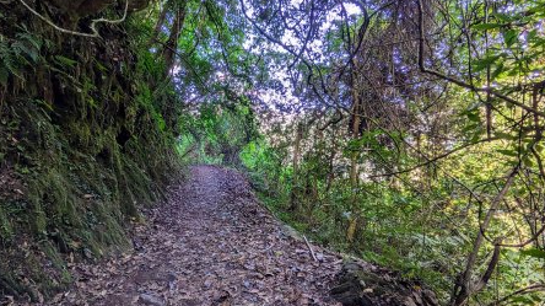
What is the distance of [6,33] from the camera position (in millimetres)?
3719

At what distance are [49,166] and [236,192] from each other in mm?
7112

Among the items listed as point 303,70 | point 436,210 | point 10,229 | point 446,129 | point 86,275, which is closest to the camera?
point 10,229

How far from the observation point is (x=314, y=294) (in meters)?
3.61

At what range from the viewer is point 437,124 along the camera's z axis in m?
5.93

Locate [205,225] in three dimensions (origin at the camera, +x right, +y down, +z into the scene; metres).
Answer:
(-1.36, 1.44, 6.43)

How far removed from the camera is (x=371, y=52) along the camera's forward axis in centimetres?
575

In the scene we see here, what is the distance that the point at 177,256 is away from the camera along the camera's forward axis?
185 inches

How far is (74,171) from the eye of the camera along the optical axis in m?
4.57

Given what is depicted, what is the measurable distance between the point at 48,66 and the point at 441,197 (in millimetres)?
5938

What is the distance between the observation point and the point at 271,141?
12163 mm

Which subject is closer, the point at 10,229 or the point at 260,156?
the point at 10,229

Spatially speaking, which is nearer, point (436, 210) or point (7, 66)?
point (7, 66)

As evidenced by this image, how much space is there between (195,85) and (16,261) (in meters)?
9.21

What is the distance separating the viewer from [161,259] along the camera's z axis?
4.52m

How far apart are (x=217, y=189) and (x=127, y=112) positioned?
4858 mm

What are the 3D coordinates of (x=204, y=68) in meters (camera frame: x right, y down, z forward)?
(-2.13, -2.62, 9.81)

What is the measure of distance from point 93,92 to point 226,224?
3588mm

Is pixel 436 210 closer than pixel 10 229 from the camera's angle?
No

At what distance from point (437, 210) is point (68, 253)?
16.0 ft

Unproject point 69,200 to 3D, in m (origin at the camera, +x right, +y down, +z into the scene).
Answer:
(-2.70, 0.63, 4.06)

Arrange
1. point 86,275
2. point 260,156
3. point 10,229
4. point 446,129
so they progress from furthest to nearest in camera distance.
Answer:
point 260,156 → point 446,129 → point 86,275 → point 10,229

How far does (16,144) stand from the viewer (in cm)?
365
